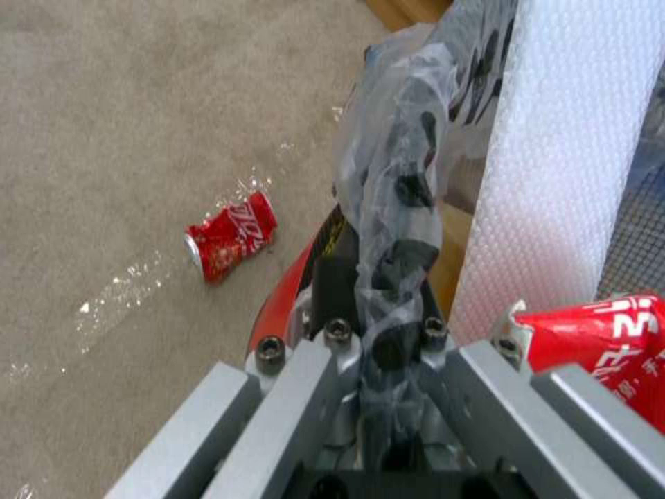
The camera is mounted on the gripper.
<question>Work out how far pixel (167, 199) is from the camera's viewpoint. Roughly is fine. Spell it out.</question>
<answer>twenty inches</answer>
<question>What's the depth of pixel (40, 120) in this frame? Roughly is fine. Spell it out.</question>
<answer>nineteen inches</answer>
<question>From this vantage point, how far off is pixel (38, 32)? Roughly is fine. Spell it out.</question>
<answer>twenty-one inches</answer>
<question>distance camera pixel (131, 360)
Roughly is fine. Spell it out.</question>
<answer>sixteen inches</answer>
